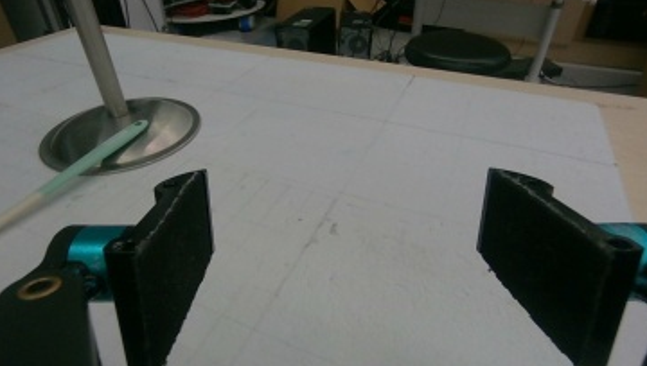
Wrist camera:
Question: From the camera's viewpoint, is pixel (148, 250) closer in than pixel (360, 237)?
Answer: Yes

Question: Depth difference? pixel (416, 151) vs. pixel (248, 207). In centimeters, please.
Answer: Approximately 6.2 centimeters

Question: What's the depth of pixel (212, 162) in this frame (centimeters)?
Answer: Approximately 33.5 centimeters

Question: What's the z-distance of pixel (62, 178) from the camera (centimeters)?
Answer: Approximately 29.3 centimeters

Question: Estimate the camera's range to pixel (70, 76). In centimeters, please.
Answer: Approximately 49.5 centimeters

Question: Estimate how far pixel (62, 178) lies from pixel (248, 207) in the physical scene. In centimeters, please.
Answer: Approximately 15.0 centimeters

